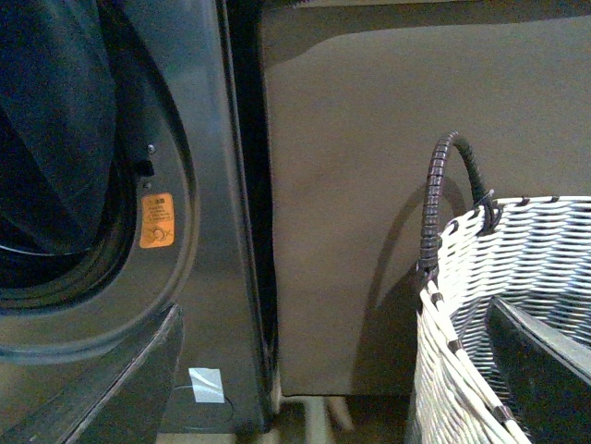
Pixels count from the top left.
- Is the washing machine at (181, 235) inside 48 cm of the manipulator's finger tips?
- yes
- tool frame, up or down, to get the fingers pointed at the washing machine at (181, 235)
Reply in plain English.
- In the gripper's own frame, the vertical direction toward the washing machine at (181, 235) is down.
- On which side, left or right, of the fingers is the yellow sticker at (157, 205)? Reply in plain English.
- Left, that's it.
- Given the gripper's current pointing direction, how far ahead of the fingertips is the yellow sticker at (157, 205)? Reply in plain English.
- I'd say 24.9 cm.
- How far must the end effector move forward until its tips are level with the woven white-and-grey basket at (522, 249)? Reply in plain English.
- 24.7 cm or so.
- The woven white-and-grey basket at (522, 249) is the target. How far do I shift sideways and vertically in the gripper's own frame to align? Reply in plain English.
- You'd move 23.0 cm to the right and 14.4 cm down.
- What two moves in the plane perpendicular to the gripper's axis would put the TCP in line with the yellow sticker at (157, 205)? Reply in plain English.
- In gripper coordinates, pointing the fingers straight at the yellow sticker at (157, 205) calls for a shift of 14.6 cm to the left and 9.5 cm down.
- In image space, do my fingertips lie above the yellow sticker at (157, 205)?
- No.
